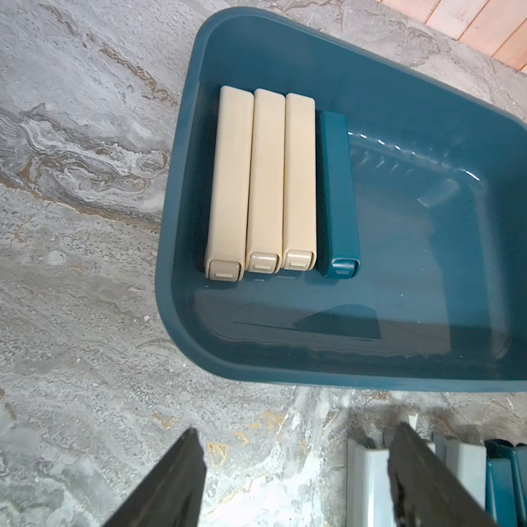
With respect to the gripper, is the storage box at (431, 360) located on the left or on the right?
right
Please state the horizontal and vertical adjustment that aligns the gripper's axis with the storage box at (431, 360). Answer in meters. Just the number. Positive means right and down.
[0.120, 0.104]
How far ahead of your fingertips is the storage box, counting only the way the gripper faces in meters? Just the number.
0.142
